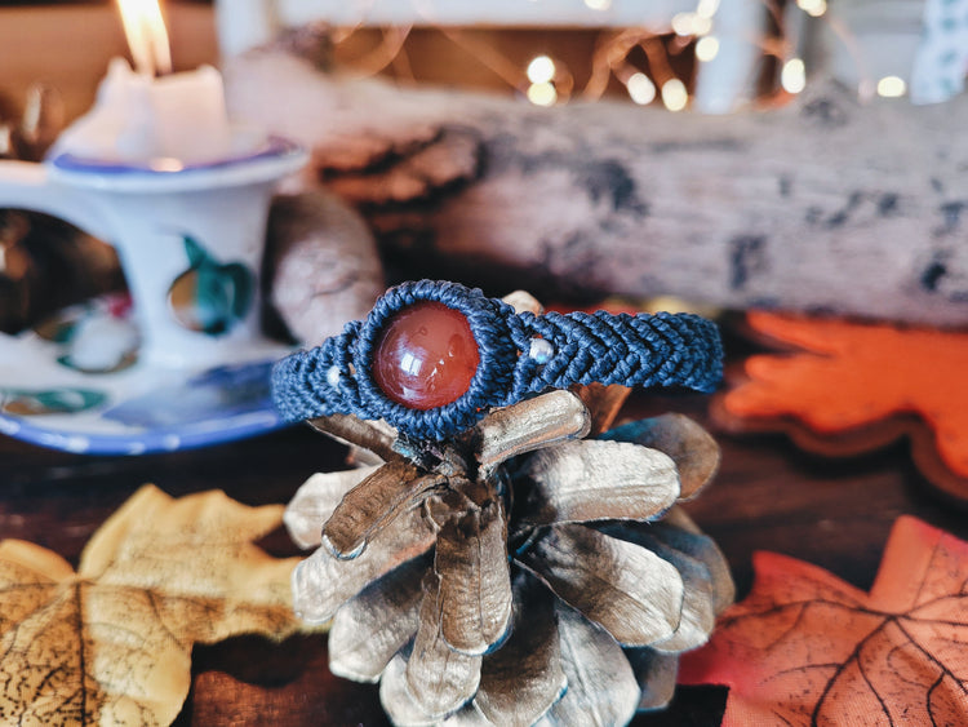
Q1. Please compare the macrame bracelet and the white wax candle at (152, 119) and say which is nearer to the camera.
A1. macrame bracelet

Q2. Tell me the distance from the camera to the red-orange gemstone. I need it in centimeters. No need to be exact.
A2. 13

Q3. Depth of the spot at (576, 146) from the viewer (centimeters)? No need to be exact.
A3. 26

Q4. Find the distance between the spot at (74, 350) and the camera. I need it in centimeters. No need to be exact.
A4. 24

